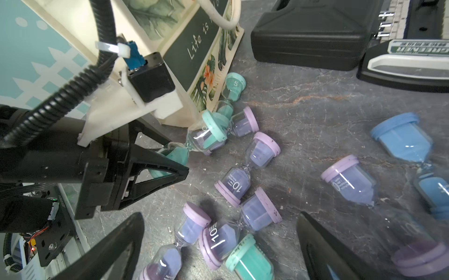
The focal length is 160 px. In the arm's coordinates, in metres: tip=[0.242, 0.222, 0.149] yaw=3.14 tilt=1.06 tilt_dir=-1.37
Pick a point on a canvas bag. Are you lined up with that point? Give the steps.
Canvas bag: pixel (184, 48)
Going straight down, the gripper lands at: (255, 233)
Offset right in the picture ≈ -0.061 m
Offset up in the picture ≈ 0.218 m
Picture right, in the arm's axes = (cos(yaw), sin(yaw)) = (cos(3.14), sin(3.14)) = (-1.000, 0.002)
Picture up, in the arm's axes = (-sin(yaw), cos(yaw)) = (-0.002, -1.000)
Move = offset right * picture right + offset up * picture up = -0.061 * (-1.000, 0.002) + 0.218 * (-0.002, -1.000) = (0.061, -0.218) m
Goal = tip + move = (0.242, 0.222) + (0.061, -0.218) = (0.303, 0.004) m
Distance to move = sqrt(0.061^2 + (-0.218)^2) = 0.226 m
Lined up (within 0.02 m)? 0.226 >= 0.02, so no
